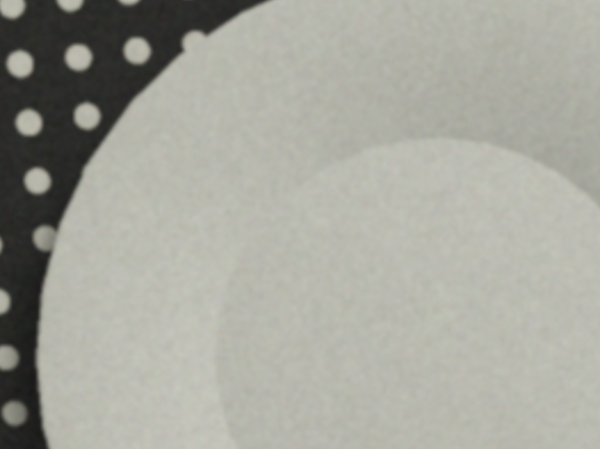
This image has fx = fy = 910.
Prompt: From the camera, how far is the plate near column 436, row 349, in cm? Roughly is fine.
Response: 32 cm

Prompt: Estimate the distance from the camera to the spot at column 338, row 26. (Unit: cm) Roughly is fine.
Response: 30 cm

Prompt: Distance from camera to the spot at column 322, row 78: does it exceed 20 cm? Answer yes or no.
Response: yes

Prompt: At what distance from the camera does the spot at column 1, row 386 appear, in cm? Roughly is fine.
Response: 34 cm

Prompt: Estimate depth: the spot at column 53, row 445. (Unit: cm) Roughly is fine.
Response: 32 cm

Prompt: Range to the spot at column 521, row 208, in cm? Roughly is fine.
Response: 31 cm

